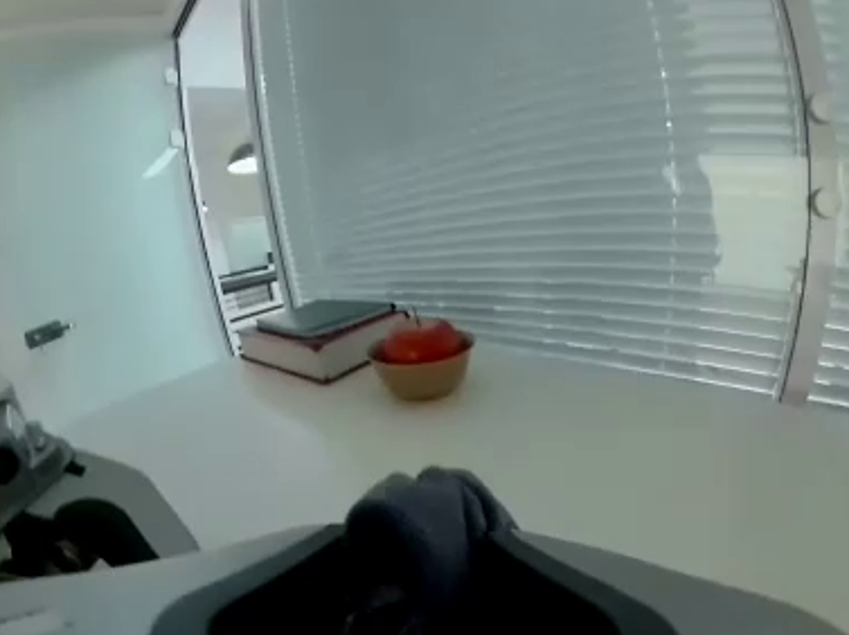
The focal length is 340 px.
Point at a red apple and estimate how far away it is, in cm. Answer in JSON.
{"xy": [429, 341], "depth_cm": 32.8}
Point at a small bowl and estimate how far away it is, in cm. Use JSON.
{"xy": [408, 379], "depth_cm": 32.6}
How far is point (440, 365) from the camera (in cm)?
31.7
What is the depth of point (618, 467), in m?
0.22
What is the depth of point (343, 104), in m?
0.59
